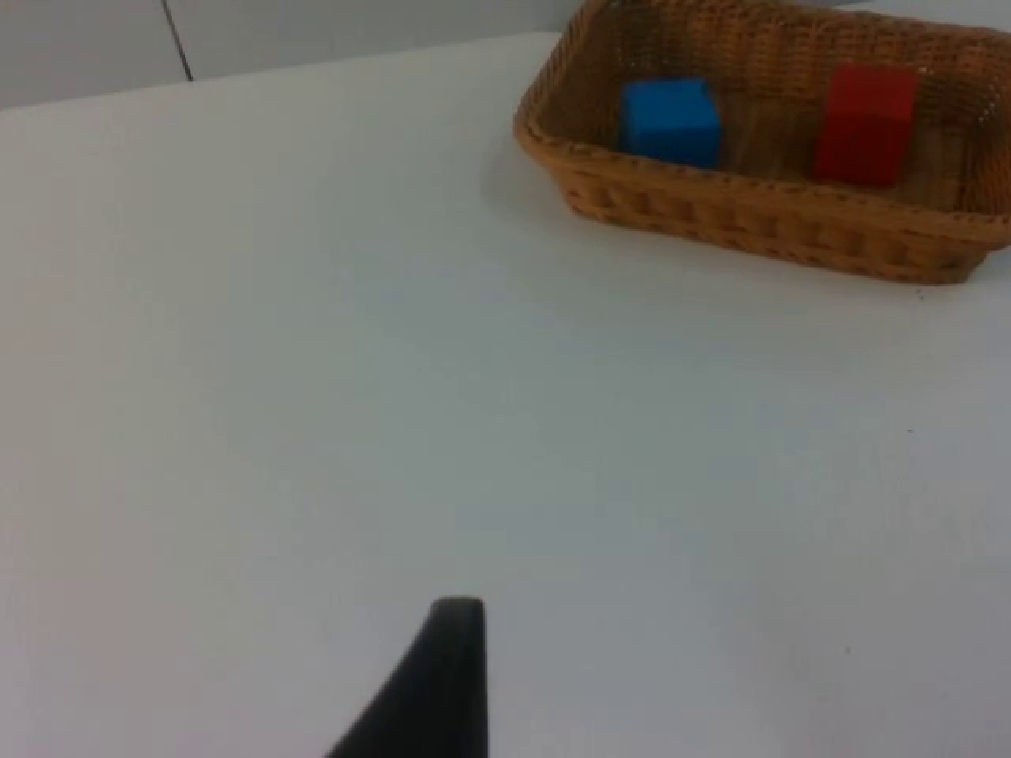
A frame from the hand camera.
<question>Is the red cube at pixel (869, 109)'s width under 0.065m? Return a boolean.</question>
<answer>true</answer>
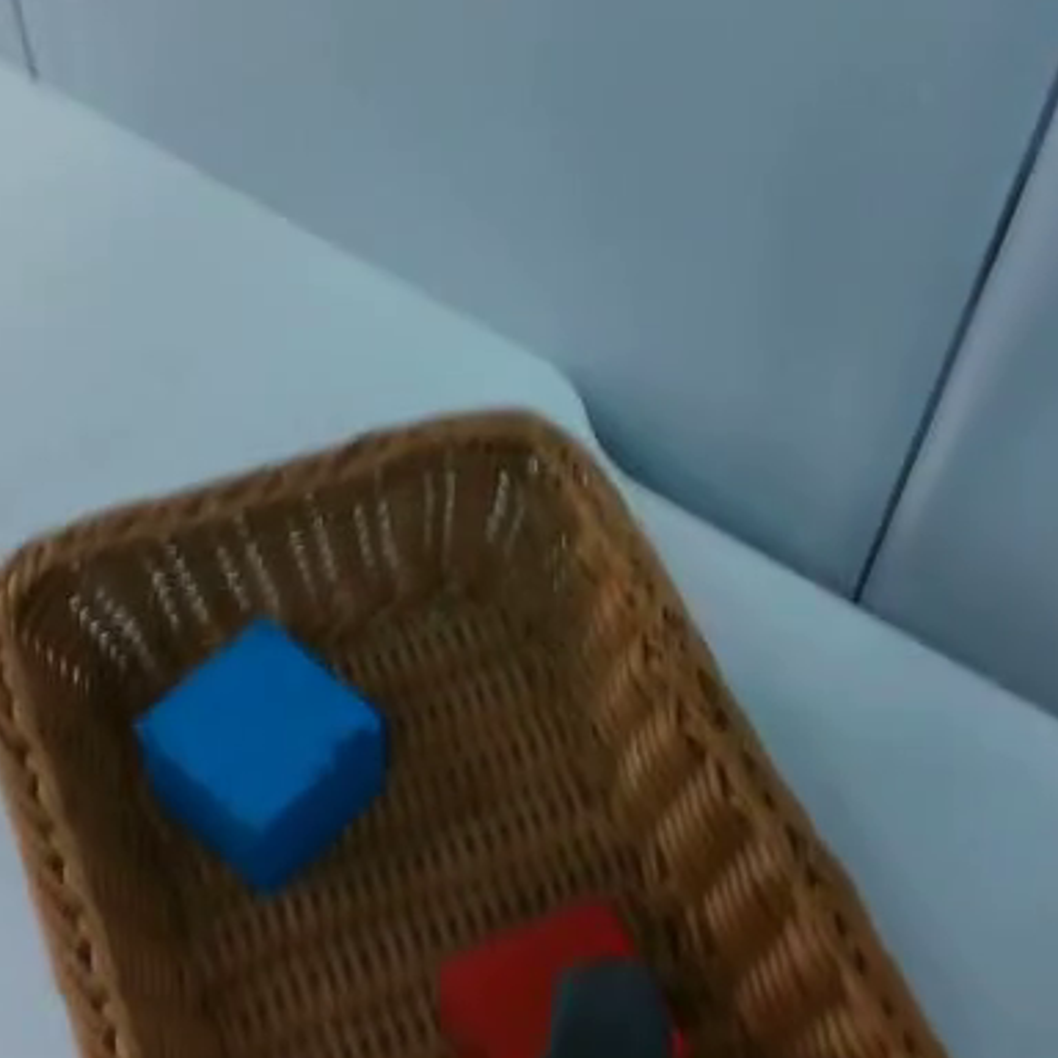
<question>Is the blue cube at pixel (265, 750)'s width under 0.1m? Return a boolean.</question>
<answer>true</answer>
